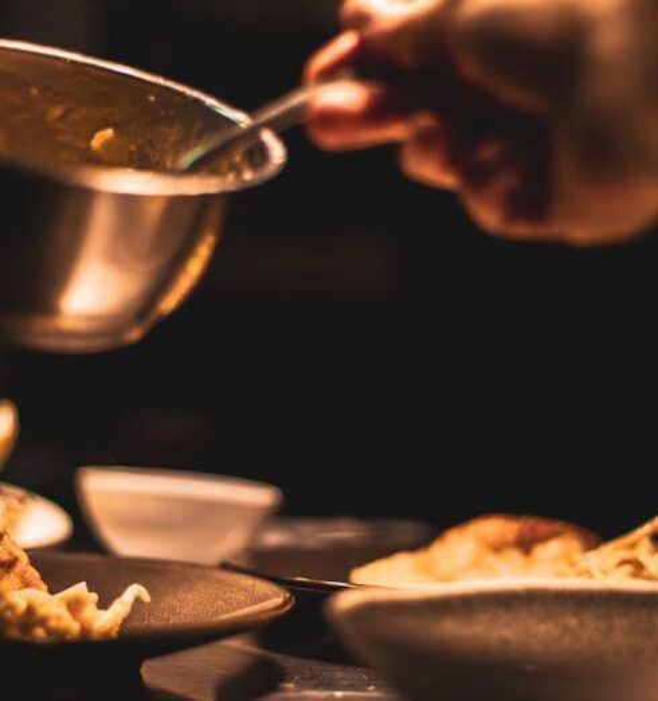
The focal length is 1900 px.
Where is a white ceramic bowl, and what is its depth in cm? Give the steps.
Position in the image: (172, 512)
Endpoints: (78, 501), (266, 517)
Apparent size = sqrt((266 - 78)**2 + (517 - 501)**2) = 189 px
True size ~ 12.7 cm
Distance = focal length * true size / apparent size = 1900 * 12.7 / 189 = 127.7 cm
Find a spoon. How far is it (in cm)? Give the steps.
Position in the image: (258, 122)
Endpoints: (175, 169), (351, 74)
Apparent size = sqrt((351 - 175)**2 + (169 - 74)**2) = 200 px
True size ~ 9.3 cm
Distance = focal length * true size / apparent size = 1900 * 9.3 / 200 = 88.3 cm
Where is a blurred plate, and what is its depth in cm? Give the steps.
Position in the image: (326, 549)
Endpoints: (227, 563), (434, 531)
Apparent size = sqrt((434 - 227)**2 + (563 - 531)**2) = 209 px
True size ~ 13.2 cm
Distance = focal length * true size / apparent size = 1900 * 13.2 / 209 = 120.0 cm
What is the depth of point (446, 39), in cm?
82.3
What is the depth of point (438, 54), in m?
0.836
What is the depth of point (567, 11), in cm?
79.3
